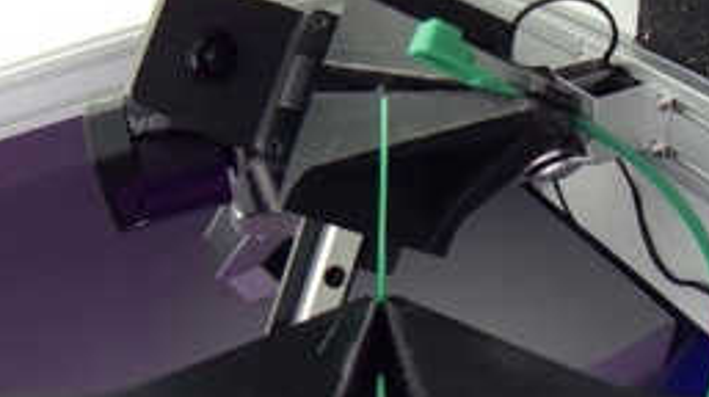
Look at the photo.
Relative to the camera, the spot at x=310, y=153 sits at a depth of 153 millimetres.
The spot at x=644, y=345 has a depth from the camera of 1498 millimetres.
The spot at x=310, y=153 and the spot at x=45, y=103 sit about 622 millimetres from each other.
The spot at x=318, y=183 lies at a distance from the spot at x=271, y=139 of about 37 millimetres.
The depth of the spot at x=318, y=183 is 155 millimetres.
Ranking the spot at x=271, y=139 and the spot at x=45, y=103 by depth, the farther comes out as the spot at x=45, y=103.
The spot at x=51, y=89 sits 656 millimetres from the camera.
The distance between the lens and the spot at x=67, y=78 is 657 millimetres.
